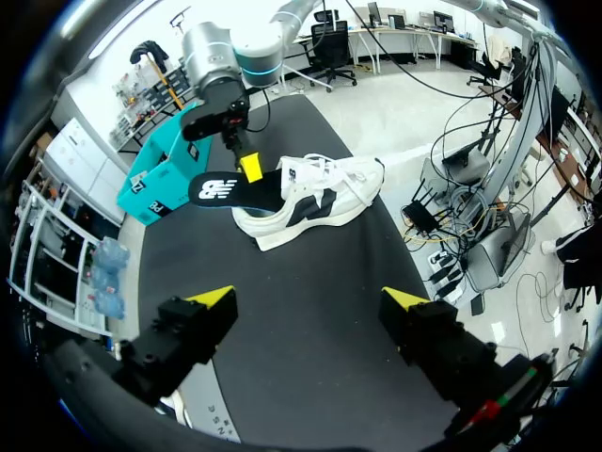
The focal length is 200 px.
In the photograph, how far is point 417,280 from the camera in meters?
0.279

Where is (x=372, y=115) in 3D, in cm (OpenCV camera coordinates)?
(66.9, -105.3, 168.5)

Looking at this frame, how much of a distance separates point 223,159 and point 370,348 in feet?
2.052

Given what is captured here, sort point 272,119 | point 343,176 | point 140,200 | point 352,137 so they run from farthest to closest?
point 352,137 > point 272,119 > point 140,200 > point 343,176

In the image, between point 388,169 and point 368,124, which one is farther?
point 368,124

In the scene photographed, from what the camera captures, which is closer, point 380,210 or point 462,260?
point 380,210

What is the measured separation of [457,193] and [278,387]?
110.1 cm

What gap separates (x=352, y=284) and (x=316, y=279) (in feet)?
0.201

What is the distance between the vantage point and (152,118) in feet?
6.563

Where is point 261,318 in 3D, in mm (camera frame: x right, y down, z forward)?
(-78, 171, 313)

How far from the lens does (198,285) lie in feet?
1.233

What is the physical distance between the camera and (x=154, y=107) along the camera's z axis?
1892 mm

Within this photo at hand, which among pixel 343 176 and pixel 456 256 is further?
pixel 456 256

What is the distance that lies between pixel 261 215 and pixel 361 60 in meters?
3.676

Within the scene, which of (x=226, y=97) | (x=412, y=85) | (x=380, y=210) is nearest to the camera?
(x=226, y=97)

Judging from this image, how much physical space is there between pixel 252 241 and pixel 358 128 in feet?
5.361

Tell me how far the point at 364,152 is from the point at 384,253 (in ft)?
4.416

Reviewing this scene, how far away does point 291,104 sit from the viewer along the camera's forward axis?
653 millimetres

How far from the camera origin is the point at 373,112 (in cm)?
170.5

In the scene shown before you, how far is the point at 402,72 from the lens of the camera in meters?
2.127

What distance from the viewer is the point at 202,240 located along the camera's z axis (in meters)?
0.433

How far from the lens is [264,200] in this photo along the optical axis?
0.304 metres

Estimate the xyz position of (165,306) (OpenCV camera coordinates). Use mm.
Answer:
(-58, 35, 61)
